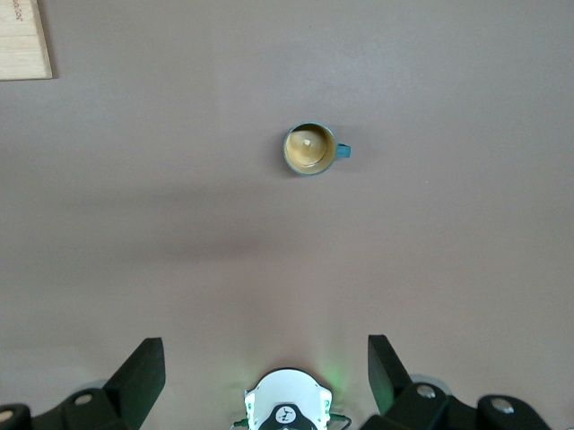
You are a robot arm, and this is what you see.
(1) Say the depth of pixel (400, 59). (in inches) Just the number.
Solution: 22.6
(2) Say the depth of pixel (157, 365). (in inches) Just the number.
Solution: 5.7
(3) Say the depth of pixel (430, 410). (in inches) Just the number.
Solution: 3.8
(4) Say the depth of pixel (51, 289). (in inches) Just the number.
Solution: 27.4
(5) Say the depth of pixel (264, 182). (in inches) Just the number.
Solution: 24.9
